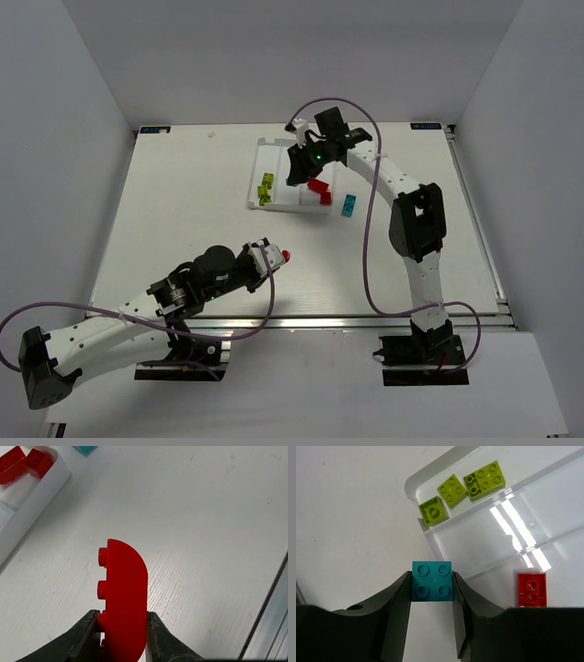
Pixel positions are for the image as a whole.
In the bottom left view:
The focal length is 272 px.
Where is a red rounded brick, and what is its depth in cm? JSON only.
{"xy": [123, 605], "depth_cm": 12.6}
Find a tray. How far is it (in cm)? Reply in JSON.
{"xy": [21, 522], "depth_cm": 37.0}
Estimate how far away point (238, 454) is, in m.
0.350
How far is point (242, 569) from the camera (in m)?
0.307
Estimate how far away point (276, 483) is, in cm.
32.7
